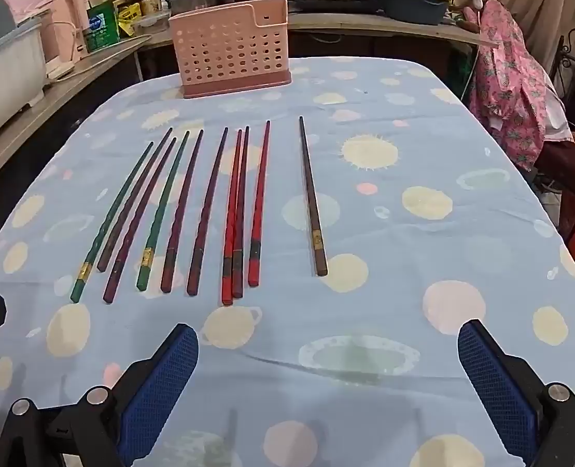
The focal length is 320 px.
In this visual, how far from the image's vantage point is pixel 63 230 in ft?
0.981

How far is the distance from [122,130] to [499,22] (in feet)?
4.062

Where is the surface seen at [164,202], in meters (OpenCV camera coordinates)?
(-0.124, -0.031, 0.304)

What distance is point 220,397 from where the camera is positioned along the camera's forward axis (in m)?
0.175

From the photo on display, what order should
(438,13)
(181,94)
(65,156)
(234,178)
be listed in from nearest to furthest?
(234,178) → (65,156) → (181,94) → (438,13)

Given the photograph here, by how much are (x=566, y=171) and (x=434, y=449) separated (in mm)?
1098

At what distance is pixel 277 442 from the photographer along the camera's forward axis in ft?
0.504

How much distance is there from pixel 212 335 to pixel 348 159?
0.218 metres

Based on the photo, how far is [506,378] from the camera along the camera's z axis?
2.63 inches

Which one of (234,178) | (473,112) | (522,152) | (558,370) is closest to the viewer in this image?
(558,370)

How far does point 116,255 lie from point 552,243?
401mm

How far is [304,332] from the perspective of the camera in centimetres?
20.1

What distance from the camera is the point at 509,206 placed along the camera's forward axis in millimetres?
258

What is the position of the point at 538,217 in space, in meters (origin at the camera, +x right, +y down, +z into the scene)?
(0.243, -0.017, 0.243)

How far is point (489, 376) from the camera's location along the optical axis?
7.7 centimetres

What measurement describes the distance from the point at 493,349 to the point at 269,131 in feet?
1.131

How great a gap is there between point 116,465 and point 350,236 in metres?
0.228

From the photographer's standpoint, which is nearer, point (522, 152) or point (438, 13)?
point (438, 13)

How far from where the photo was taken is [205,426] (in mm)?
163

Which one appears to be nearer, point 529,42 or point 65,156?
point 65,156

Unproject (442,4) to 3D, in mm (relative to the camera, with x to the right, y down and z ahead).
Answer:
(450, -723, 725)

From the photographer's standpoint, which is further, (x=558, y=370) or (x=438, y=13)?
(x=438, y=13)

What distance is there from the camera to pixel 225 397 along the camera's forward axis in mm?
175
